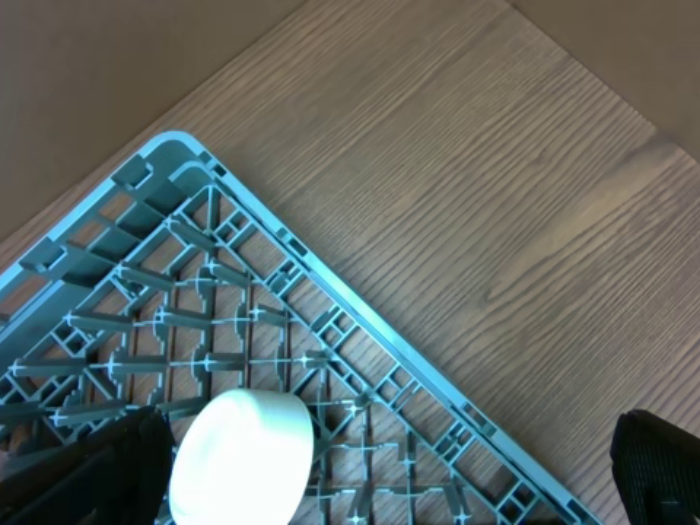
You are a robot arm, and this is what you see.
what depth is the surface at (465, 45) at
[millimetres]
Approx. 504 millimetres.

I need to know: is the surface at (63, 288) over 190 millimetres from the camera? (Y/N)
Y.

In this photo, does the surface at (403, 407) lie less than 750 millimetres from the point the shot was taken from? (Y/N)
Y.

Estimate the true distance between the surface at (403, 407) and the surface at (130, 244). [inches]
Approx. 11.8 inches.

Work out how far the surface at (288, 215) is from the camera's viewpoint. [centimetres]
Approx. 48.3 centimetres.

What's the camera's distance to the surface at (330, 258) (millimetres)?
Approx. 468 millimetres.

